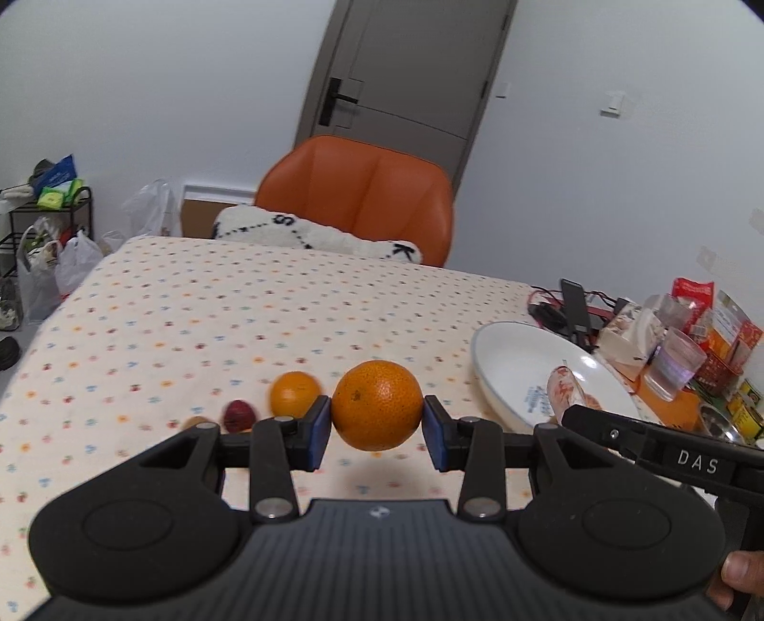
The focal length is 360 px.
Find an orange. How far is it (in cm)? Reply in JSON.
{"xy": [377, 400], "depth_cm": 13.6}
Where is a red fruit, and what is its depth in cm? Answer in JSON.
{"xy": [239, 417], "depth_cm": 20.4}
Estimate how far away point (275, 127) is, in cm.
140.3
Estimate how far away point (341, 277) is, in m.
0.461
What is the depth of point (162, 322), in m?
0.281
